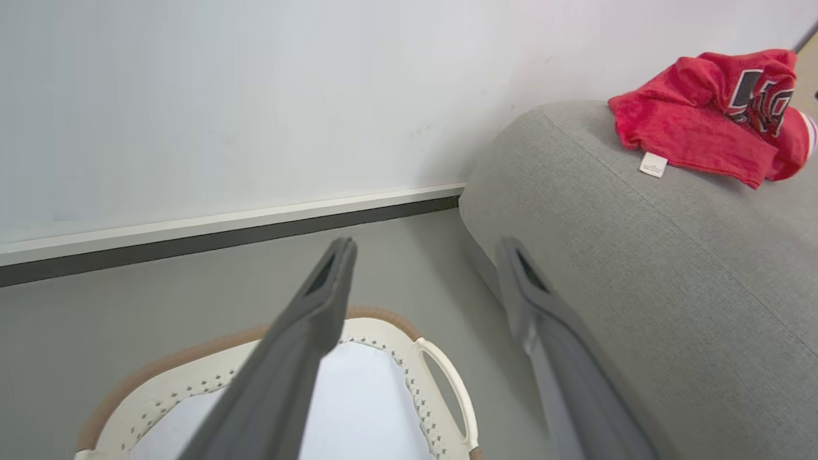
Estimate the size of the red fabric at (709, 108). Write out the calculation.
True size ≈ 14.5 cm
Endpoints: (696, 57), (727, 175)
Size in pixels = √((727 − 696)² + (175 − 57)²) = 122 px
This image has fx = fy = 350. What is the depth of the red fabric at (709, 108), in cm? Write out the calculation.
Distance = focal length × true size ÷ size in pixels = 350 × 14.5 ÷ 122 = 41.6 cm
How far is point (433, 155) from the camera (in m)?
0.657
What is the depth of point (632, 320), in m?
0.383
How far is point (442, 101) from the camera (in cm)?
57.2
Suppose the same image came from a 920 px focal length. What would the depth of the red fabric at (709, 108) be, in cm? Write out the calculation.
Distance = focal length × true size ÷ size in pixels = 920 × 14.5 ÷ 122 = 109.3 cm
